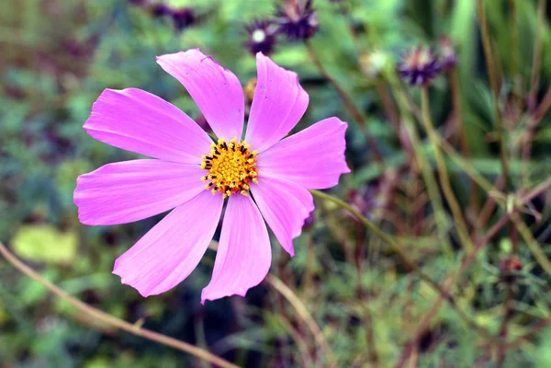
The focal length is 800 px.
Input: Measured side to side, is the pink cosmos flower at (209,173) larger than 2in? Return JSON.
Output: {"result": true}
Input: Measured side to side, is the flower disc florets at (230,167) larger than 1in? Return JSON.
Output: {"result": false}
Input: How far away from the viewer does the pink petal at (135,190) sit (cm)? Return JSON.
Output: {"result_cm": 21.1}
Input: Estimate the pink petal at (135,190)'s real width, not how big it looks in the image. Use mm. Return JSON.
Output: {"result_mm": 16}
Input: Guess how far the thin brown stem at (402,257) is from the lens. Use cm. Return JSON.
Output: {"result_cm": 21.0}
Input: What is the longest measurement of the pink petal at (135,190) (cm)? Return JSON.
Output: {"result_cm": 3.5}
